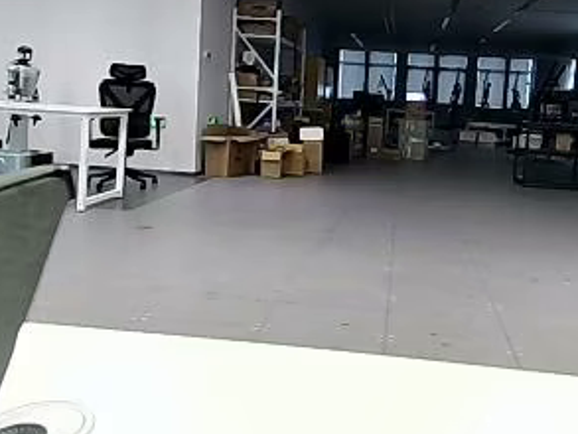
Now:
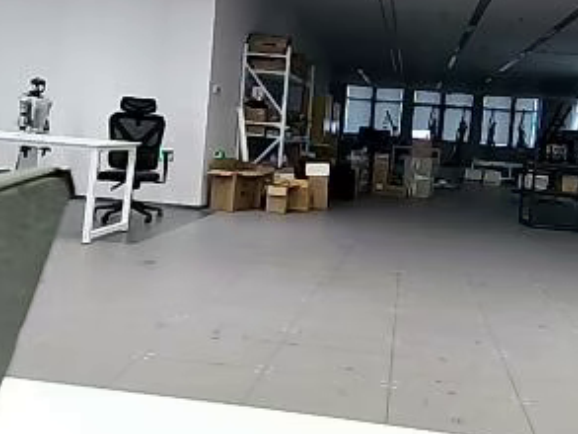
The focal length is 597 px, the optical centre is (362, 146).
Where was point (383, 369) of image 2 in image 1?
[378, 324]
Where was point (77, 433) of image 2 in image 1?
[51, 365]
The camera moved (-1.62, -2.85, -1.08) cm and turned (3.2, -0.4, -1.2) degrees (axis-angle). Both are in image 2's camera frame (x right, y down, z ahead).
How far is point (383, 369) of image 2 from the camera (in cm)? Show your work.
Match in image 1: (378, 324)
Lens distortion: small
Corrected for the turn = (378, 324) rotated by (-3.2, 0.4, 1.2) degrees = (378, 361)
Parallax in y = 361 − 369 = -8 px, too small to triangulate
Depth ≈ 198.3 cm
